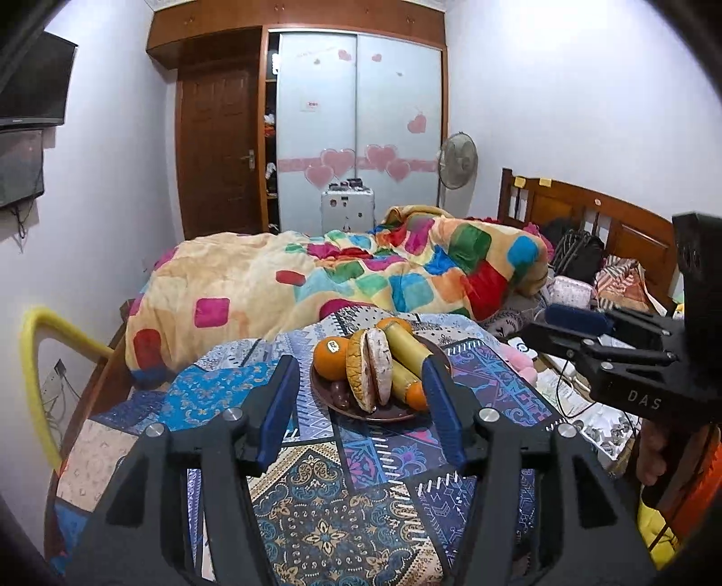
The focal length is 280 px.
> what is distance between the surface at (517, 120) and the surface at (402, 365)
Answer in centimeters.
176.4 cm
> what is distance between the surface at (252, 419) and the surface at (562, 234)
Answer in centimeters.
141.2 cm
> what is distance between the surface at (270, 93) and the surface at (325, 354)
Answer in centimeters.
213.8 cm
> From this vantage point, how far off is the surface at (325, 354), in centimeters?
34.0 cm
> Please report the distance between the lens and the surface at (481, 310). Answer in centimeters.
69.9 cm
